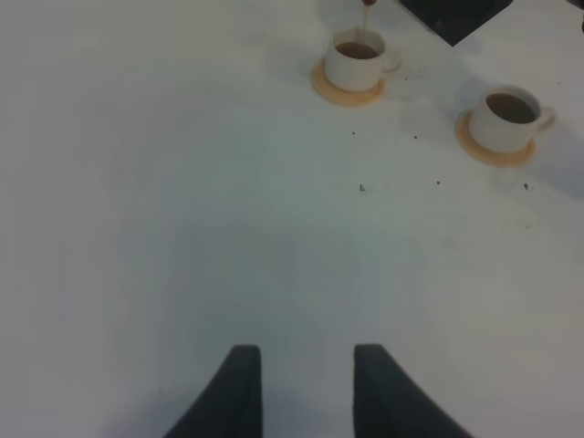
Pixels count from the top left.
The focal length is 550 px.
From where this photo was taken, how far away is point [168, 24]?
approx. 0.553m
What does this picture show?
Two white cups of dark liquid sit on round tan coasters on a pale surface, with a stream pouring into one of them and dark gripper fingers at the bottom edge.
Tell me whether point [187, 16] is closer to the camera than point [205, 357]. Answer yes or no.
no
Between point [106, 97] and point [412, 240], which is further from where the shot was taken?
point [106, 97]
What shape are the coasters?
Round
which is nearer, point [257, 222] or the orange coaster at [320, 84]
point [257, 222]
